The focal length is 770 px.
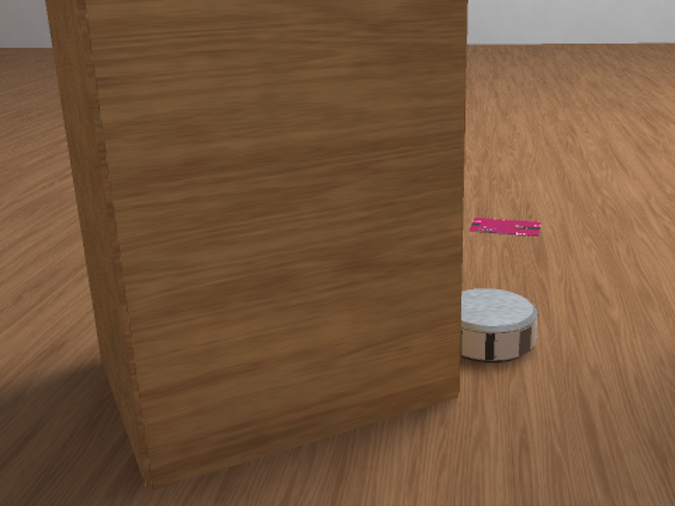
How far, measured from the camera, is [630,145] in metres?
1.353

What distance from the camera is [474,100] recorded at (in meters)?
1.813

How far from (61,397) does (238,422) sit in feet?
0.613

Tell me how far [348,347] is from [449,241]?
106 millimetres

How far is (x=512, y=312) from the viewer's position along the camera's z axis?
0.663 metres

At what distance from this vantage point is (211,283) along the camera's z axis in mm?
487

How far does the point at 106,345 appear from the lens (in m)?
0.614

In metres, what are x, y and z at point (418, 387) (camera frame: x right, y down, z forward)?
(0.062, 0.102, 0.585)

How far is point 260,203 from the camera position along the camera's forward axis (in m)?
0.483

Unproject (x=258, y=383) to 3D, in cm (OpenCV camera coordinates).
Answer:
(-5.3, 8.8, 52.4)

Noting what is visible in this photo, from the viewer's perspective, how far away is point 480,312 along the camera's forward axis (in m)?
0.666

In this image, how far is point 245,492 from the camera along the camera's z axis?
1.675 ft

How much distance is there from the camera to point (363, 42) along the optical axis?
1.565 ft

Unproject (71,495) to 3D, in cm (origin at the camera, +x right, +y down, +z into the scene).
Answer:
(-17.5, 15.9, 51.6)
